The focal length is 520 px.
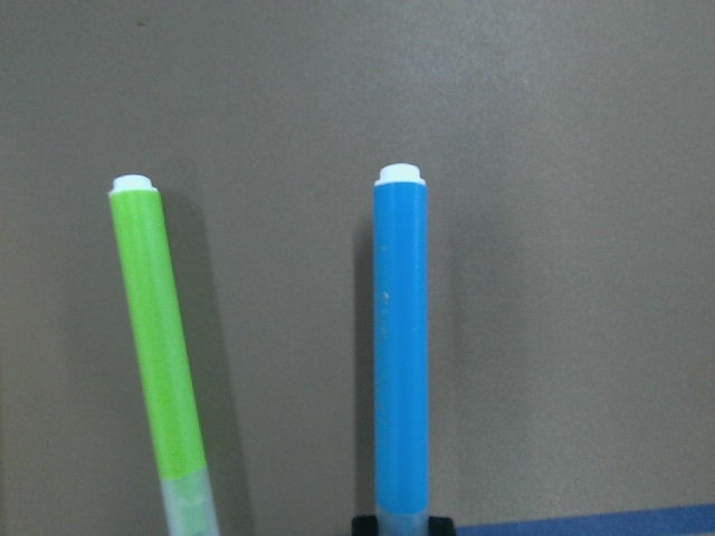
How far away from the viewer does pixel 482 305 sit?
0.172 meters

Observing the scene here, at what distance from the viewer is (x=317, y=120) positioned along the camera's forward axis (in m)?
0.174

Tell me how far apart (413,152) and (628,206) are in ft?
0.241

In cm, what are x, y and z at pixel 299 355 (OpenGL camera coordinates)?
(-1.9, -3.0, -17.2)

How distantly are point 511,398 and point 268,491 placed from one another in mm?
87

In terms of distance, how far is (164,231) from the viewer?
0.168m

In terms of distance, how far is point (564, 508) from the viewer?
6.71 inches

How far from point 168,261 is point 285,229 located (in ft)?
0.128

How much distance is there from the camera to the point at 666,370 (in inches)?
6.71

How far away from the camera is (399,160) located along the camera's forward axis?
173mm

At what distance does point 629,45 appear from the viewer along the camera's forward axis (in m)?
0.172

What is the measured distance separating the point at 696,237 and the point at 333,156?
0.124 meters

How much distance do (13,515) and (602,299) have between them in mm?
211

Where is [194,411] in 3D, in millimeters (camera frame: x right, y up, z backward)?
(-53, -47, -166)

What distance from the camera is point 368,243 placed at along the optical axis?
0.173 meters

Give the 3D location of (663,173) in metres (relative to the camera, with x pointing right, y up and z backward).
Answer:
(0.102, 0.031, -0.171)

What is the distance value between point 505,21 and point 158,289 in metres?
0.144

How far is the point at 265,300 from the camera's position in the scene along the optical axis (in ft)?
0.567
